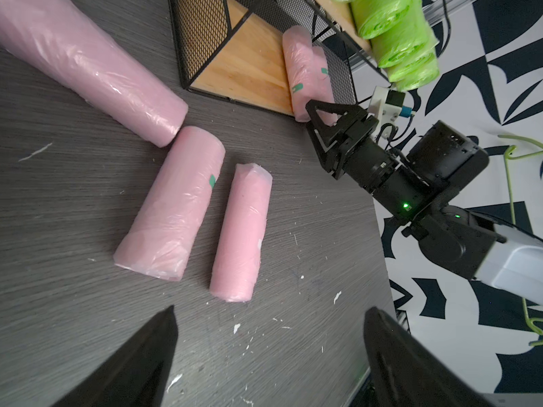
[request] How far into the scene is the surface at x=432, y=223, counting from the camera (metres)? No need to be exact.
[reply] 0.28 metres.
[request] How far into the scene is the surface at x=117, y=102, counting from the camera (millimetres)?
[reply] 180 millimetres.
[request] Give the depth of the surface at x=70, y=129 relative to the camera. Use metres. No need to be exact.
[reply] 0.18 metres.
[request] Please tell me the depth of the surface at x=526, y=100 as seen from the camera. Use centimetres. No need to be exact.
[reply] 51 centimetres.
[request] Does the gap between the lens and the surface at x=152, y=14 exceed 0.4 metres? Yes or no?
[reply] No.
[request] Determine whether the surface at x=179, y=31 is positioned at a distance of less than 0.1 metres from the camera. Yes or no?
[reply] No.
